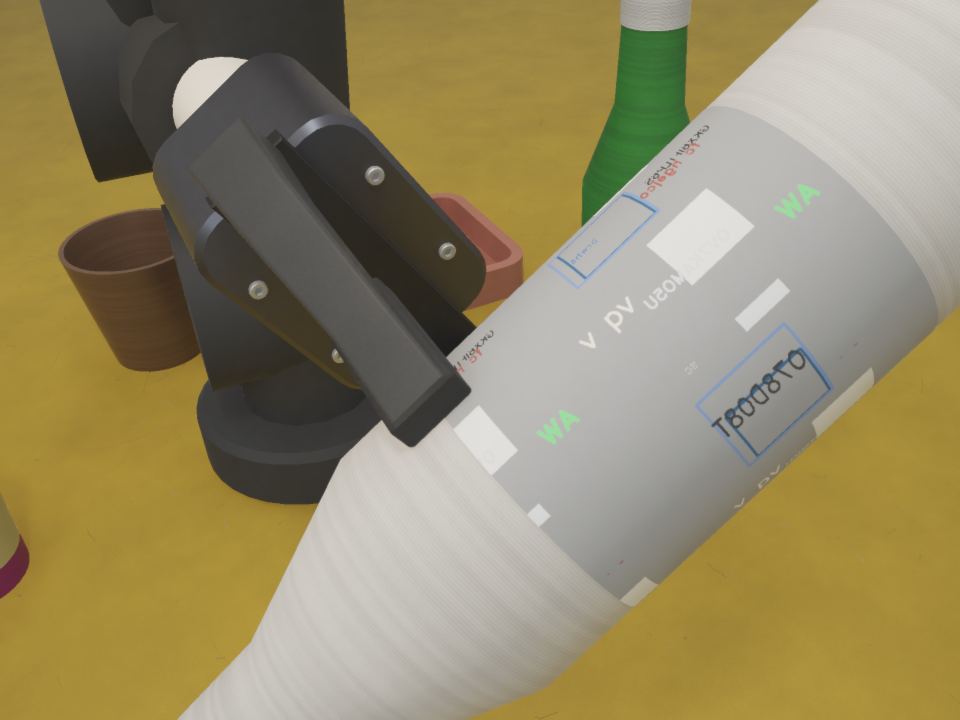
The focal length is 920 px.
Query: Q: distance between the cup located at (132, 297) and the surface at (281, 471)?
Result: 15.9 centimetres.
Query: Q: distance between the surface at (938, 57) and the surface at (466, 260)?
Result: 14.3 centimetres.
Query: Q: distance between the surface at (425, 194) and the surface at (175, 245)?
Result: 19.6 centimetres.
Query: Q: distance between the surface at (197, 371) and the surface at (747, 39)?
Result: 78.6 centimetres.
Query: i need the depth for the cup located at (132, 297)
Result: 53.3 centimetres.
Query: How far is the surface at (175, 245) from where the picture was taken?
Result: 40.5 centimetres.
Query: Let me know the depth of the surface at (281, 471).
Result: 45.4 centimetres.
